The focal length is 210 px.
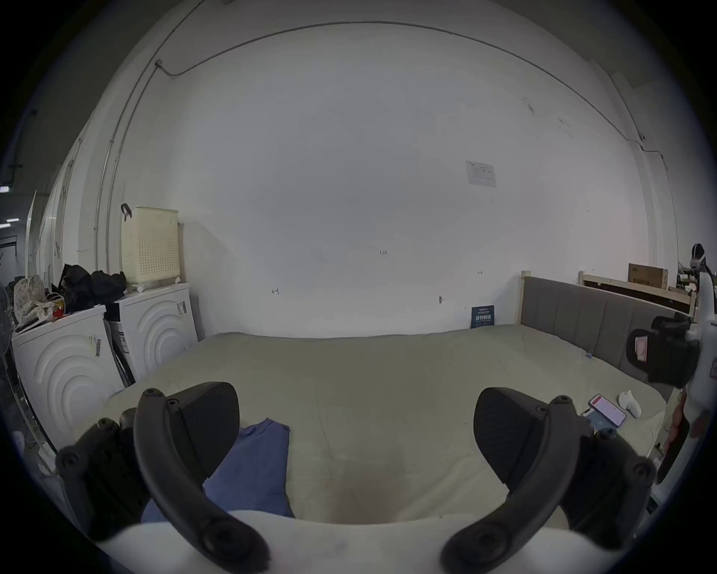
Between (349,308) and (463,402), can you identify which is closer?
(463,402)

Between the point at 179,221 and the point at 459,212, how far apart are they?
190.8cm

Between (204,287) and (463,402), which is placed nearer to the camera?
(463,402)

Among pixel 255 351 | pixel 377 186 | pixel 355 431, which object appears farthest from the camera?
pixel 377 186

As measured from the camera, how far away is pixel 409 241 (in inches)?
45.37

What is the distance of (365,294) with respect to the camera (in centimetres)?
119.2

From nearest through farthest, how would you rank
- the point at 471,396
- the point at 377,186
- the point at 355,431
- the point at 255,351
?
the point at 355,431 < the point at 471,396 < the point at 255,351 < the point at 377,186

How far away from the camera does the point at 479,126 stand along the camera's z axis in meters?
1.024

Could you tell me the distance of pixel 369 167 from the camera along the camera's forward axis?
1.089m

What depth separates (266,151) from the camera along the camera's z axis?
1065 millimetres

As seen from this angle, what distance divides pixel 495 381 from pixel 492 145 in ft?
4.733

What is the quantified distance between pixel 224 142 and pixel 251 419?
63.45 inches

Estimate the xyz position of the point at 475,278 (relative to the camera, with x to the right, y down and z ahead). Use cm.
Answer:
(71.9, -6.0, 118.0)

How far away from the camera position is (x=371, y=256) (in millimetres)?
1164

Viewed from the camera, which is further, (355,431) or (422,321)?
(422,321)

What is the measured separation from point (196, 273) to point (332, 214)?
40.11 inches

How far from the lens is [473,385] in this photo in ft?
2.014

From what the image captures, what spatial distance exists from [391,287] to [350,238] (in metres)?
0.356

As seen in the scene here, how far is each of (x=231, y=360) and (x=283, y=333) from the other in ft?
1.385

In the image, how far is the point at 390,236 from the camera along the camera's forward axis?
3.768 ft

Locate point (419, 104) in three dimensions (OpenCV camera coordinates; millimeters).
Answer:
(393, -1200, 1011)

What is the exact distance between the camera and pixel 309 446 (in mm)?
409

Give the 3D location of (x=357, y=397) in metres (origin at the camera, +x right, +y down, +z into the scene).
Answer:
(-0.004, 0.348, 0.617)
